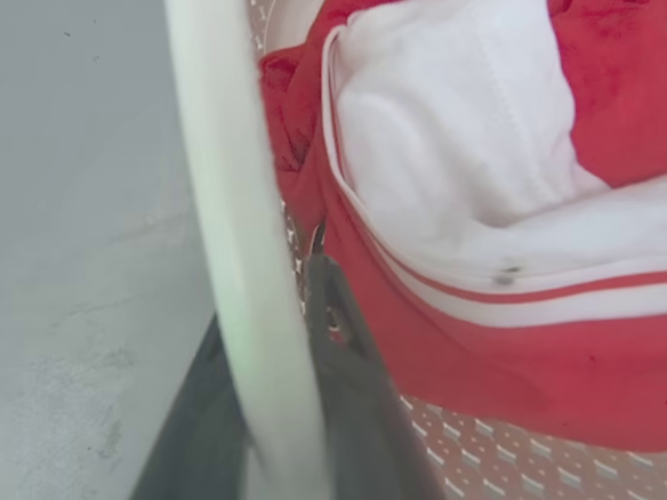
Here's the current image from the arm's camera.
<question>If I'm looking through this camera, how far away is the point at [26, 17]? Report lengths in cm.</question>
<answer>around 27.8cm</answer>
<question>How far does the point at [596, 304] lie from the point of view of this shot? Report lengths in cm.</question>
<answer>around 14.0cm</answer>
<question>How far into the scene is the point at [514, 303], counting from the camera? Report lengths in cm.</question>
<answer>around 14.1cm</answer>
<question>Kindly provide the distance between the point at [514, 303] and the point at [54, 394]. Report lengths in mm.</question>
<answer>around 246mm</answer>
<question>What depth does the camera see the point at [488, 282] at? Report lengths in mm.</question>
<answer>around 141mm</answer>
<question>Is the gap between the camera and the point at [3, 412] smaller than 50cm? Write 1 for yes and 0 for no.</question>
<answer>1</answer>
